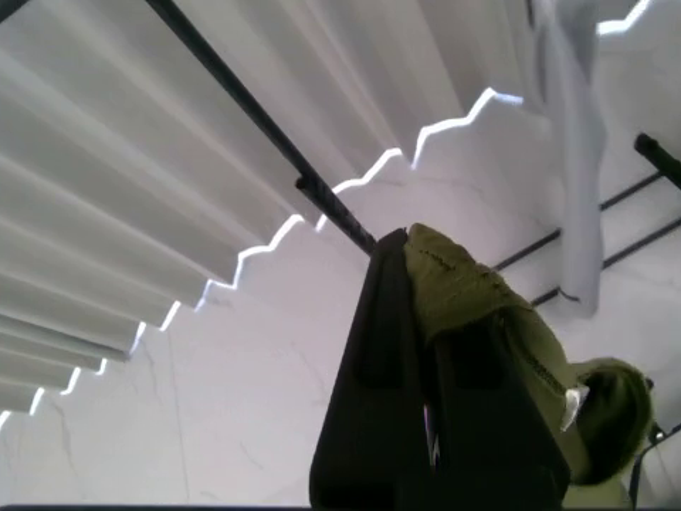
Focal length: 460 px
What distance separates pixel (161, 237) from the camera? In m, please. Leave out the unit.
1.526
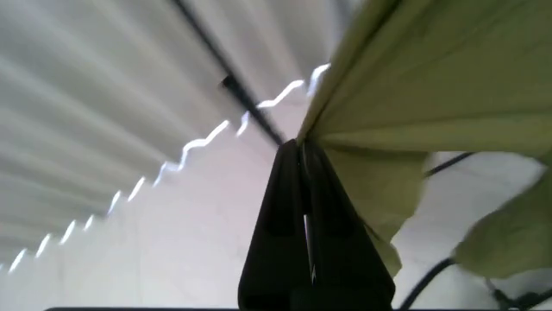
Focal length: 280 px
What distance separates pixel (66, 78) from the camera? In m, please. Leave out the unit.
0.999
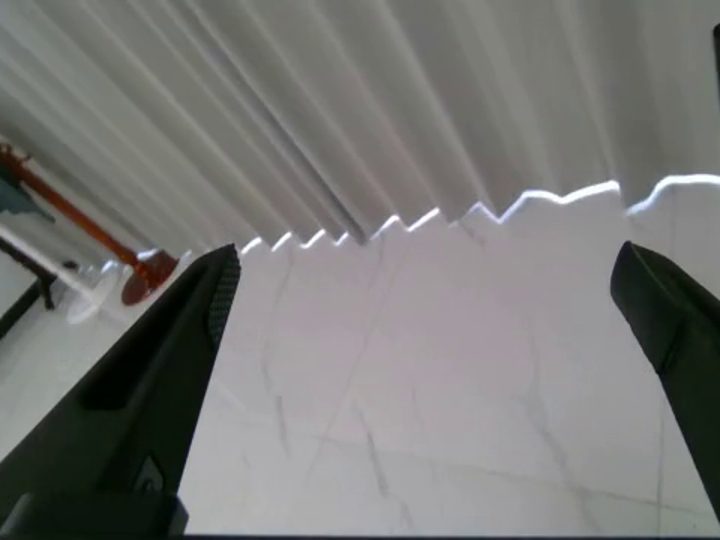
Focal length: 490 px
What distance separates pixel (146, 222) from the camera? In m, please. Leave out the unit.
2.408
